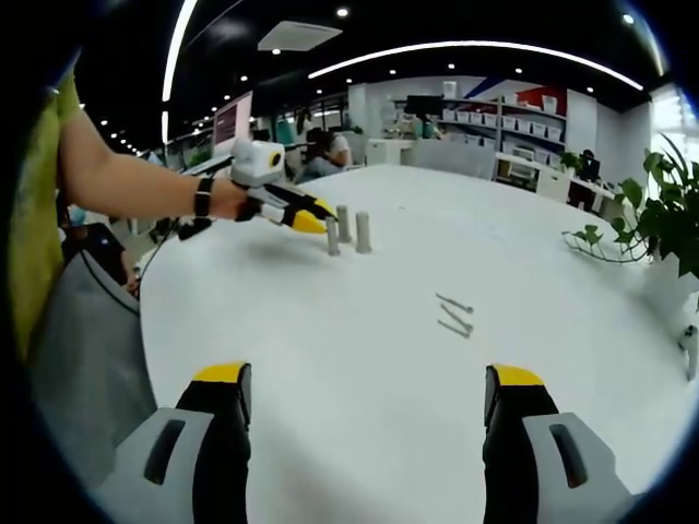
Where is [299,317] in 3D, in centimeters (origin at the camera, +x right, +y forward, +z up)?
(-7.0, 25.8, -5.9)

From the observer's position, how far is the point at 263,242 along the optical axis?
43.2 cm

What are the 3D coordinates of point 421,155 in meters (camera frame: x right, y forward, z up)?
(0.315, 1.079, 0.576)

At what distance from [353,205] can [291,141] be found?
60.66 inches

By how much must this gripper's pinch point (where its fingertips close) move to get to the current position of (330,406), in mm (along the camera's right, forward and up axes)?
(-29, 41, -55)

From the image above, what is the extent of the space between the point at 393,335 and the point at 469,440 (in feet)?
0.43

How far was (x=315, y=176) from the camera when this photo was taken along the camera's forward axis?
6.942 feet

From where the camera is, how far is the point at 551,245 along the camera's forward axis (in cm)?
37.3

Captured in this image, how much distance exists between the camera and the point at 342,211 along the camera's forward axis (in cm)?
37.8

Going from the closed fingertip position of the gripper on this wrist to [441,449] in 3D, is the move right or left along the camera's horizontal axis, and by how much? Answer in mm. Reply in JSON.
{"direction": "right", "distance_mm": 57}

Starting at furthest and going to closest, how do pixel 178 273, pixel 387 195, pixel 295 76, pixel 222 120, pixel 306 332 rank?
pixel 295 76 → pixel 222 120 → pixel 387 195 → pixel 178 273 → pixel 306 332

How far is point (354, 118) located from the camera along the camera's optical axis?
5219mm

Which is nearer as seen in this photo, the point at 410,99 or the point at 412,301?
the point at 412,301

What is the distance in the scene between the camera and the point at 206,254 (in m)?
0.41

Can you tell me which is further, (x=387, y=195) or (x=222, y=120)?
(x=222, y=120)

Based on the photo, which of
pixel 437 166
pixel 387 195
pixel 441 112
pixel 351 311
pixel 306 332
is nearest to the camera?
pixel 306 332

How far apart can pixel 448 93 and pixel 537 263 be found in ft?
18.31

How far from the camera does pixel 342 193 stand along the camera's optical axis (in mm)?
689

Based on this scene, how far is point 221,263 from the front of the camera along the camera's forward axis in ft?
1.23

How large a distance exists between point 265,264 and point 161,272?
10.83 inches

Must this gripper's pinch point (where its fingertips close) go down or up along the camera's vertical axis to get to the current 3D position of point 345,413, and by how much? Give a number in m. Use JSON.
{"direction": "down", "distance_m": 0.057}

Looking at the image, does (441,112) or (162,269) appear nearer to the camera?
(162,269)

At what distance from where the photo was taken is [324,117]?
5.57m

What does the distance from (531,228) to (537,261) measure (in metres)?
0.17

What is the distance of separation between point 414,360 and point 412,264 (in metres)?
0.17

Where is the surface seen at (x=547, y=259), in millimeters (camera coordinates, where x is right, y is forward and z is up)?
(351, 330, 13)

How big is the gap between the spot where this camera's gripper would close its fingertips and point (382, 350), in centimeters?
9.2
